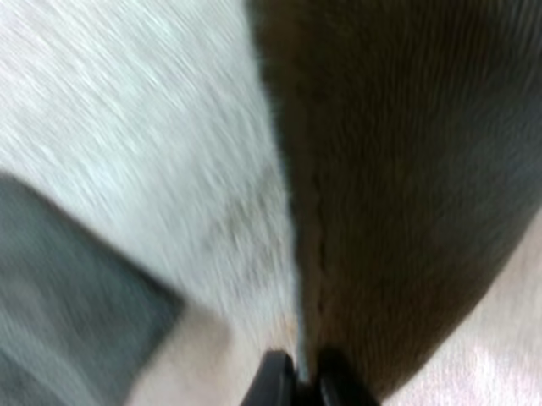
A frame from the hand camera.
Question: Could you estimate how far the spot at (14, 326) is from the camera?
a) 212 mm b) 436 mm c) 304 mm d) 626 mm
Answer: c

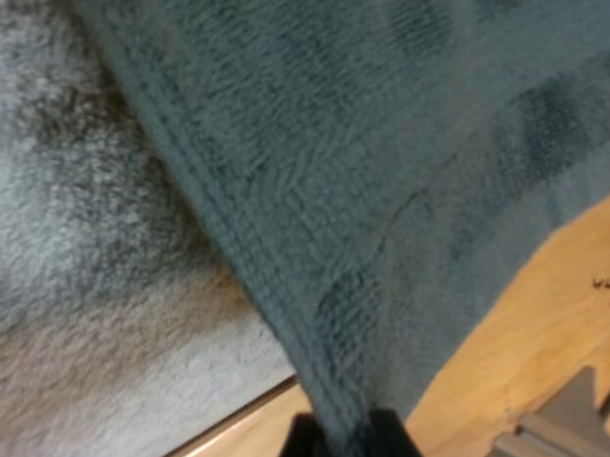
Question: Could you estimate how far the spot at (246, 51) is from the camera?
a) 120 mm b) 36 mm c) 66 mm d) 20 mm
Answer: a

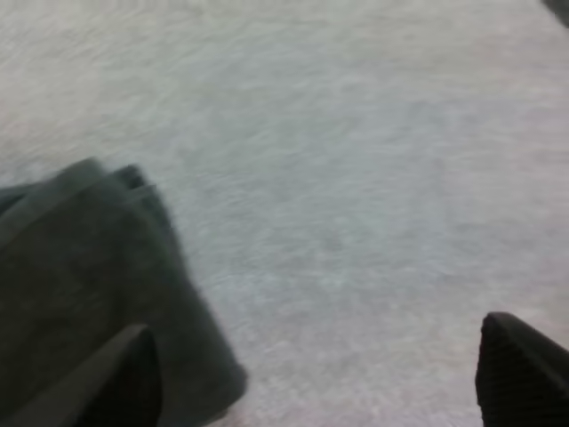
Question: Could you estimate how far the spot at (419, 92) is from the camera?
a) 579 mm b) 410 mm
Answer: b

